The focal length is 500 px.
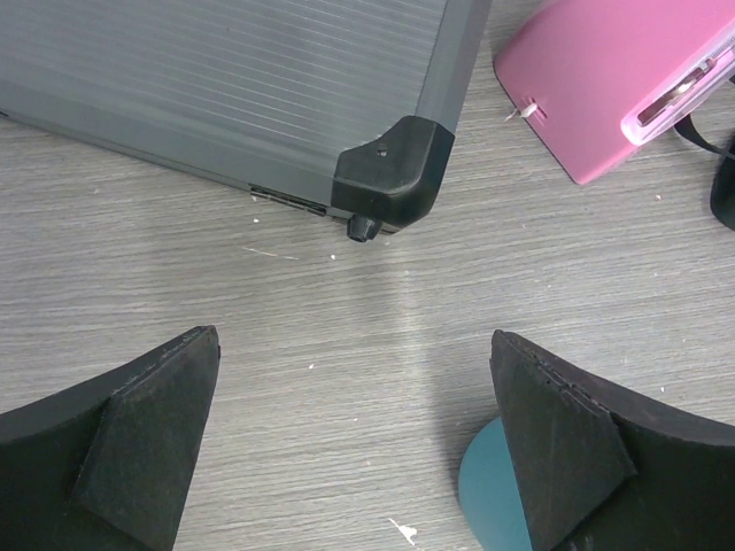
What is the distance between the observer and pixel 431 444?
13.01 inches

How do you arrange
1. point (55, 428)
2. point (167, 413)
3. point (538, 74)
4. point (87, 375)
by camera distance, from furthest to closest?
point (87, 375) → point (538, 74) → point (167, 413) → point (55, 428)

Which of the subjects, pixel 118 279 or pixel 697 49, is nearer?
pixel 697 49

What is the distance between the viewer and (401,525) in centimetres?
32.9

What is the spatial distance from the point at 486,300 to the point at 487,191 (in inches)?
2.88

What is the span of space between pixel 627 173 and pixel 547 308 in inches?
4.24

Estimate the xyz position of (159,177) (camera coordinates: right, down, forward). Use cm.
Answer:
(-13.7, -6.5, 32.3)

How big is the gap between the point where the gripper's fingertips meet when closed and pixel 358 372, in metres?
0.18

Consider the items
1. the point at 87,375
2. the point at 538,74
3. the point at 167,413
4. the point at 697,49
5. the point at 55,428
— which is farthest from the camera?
the point at 87,375

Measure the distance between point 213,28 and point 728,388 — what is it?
39.0cm

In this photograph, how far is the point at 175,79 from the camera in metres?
0.23

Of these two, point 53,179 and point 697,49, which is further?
point 53,179

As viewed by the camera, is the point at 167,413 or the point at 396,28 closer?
the point at 167,413

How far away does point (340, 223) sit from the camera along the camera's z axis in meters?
0.33

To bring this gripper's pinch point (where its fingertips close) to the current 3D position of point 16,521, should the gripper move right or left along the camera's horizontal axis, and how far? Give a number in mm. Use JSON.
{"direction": "left", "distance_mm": 40}

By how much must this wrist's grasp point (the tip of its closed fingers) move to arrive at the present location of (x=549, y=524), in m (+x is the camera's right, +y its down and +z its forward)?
(0.044, 0.034, -0.044)

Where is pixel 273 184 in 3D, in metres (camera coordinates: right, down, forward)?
(-0.045, -0.044, 0.240)

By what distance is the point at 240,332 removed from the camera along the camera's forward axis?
32.5cm

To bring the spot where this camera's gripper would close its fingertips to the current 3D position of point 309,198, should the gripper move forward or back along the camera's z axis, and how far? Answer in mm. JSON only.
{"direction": "forward", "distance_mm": 93}

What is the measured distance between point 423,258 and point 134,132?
186 mm

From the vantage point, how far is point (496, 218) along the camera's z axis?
0.33 m

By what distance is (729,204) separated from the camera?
33.8cm

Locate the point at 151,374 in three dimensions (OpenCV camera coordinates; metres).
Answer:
(-0.045, 0.021, 0.102)

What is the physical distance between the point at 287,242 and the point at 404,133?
0.13 meters

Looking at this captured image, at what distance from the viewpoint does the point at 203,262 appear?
1.064ft

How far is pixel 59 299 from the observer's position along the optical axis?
0.32m

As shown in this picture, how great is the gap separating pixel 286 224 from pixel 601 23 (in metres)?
0.21
